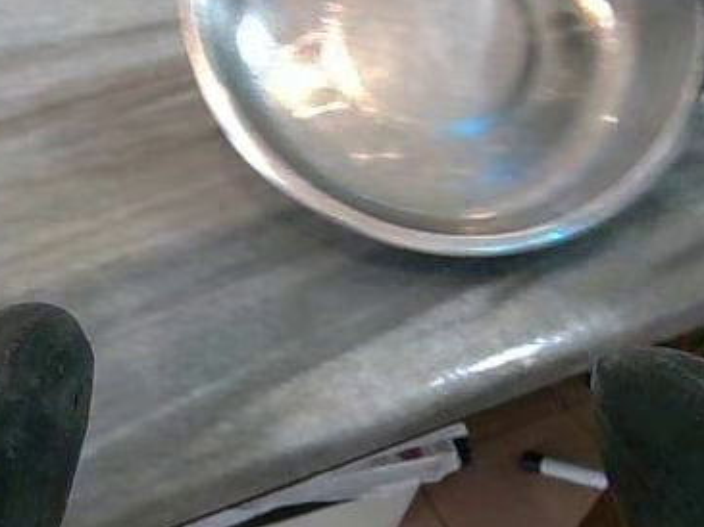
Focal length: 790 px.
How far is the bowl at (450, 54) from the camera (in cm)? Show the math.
True size: about 14.9 cm
Opposite edges: (181, 13), (696, 93)
Size in the image = sqrt((696 - 181)^2 + (93 - 13)^2) = 521 px
Distance = focal length * true size / size in the image = 790 * 14.9 / 521 = 22.6 cm
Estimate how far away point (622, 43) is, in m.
0.241
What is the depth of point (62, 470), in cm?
8.9
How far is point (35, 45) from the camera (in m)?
0.271
